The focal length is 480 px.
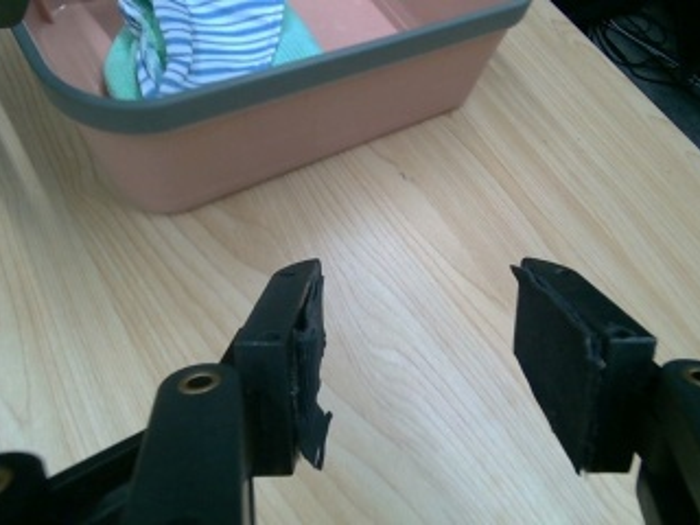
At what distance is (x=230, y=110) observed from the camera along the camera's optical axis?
204 millimetres

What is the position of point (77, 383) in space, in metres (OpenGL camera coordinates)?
(-0.121, -0.054, -0.219)

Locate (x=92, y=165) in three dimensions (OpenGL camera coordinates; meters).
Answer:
(-0.142, 0.054, -0.271)

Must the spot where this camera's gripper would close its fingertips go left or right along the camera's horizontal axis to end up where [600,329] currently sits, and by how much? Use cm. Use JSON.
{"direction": "right", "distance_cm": 2.2}

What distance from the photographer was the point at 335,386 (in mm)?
235

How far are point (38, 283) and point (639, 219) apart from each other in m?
0.37

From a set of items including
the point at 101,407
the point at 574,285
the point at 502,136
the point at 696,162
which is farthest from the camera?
the point at 696,162

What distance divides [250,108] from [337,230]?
8.8 cm

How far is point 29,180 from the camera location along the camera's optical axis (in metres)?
0.26

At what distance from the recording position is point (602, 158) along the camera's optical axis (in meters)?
0.34

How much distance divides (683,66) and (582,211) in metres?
1.52

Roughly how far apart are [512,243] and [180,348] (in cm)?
20.0

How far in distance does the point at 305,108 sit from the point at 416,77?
0.07 meters

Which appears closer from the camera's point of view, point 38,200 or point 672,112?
point 38,200

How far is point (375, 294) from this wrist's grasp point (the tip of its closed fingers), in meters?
0.15

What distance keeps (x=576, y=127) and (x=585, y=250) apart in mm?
111

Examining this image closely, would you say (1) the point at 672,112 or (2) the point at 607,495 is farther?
(1) the point at 672,112

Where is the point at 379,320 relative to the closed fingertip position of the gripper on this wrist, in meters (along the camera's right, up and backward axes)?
(0.000, -0.023, -0.143)

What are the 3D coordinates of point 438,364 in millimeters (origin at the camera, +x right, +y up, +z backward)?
(47, -54, -248)

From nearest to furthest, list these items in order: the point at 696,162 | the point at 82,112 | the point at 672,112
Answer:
1. the point at 82,112
2. the point at 696,162
3. the point at 672,112

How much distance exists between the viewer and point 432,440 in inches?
9.05

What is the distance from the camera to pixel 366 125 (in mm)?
287

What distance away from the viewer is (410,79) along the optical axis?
0.27 meters

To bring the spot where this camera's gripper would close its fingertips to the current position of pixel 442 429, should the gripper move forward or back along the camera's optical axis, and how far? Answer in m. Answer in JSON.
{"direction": "forward", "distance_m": 0.122}

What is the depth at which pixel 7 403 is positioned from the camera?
0.21 meters

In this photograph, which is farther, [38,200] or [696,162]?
[696,162]

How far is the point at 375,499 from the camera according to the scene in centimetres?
21.4
